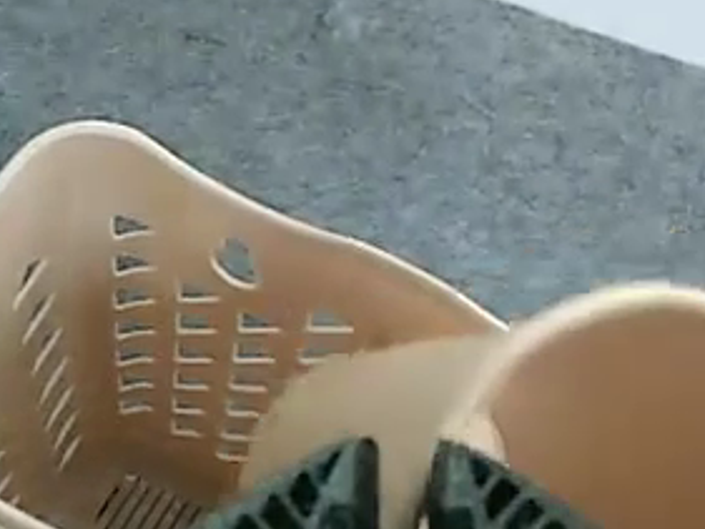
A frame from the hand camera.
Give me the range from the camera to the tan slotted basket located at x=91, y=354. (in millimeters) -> ~291 mm
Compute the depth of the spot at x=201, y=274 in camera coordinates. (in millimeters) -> ~252 mm
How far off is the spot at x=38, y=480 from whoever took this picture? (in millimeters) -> ~308 mm
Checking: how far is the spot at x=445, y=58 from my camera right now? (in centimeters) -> ~46.2 cm
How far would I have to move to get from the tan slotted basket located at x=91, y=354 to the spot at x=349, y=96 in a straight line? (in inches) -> ~7.4 in
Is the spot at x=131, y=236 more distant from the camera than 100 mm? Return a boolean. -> true
